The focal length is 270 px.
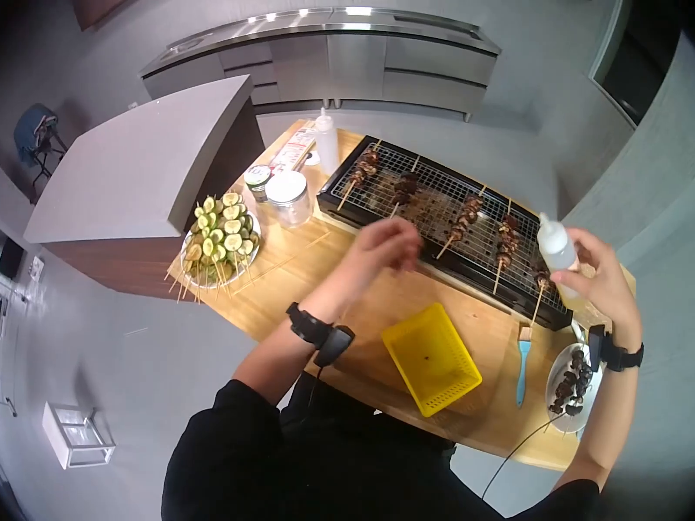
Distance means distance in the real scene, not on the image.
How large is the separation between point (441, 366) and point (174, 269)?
0.626 meters

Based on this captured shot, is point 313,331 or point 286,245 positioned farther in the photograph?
point 286,245

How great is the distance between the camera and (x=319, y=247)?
0.562 metres

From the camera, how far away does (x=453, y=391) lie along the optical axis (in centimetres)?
38.8

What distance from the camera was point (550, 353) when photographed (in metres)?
0.439

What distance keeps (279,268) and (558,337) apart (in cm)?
66.0

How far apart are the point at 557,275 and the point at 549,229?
64mm

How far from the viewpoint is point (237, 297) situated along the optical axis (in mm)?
518

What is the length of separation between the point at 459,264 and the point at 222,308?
497 millimetres

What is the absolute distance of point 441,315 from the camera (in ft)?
1.395

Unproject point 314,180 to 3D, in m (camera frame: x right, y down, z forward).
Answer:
(-0.082, -0.199, 0.646)

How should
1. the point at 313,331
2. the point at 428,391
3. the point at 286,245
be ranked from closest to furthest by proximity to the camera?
the point at 313,331
the point at 428,391
the point at 286,245

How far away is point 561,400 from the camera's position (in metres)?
0.353

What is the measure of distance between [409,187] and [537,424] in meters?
0.588

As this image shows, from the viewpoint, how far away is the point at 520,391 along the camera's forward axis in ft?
1.334

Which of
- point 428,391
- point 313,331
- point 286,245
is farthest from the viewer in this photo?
point 286,245

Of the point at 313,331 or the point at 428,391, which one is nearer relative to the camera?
the point at 313,331

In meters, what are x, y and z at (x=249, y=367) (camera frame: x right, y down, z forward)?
(-0.147, 0.159, 0.356)

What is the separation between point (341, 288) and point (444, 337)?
0.673 ft

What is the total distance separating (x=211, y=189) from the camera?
0.632 meters

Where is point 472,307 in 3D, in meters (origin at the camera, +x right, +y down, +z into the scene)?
(0.245, 0.090, 0.477)

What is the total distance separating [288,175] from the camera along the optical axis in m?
0.529
